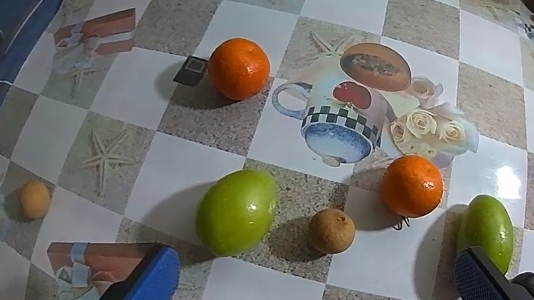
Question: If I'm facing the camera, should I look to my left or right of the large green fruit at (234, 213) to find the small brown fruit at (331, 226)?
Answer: Left

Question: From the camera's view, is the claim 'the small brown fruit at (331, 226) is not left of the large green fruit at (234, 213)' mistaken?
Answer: No

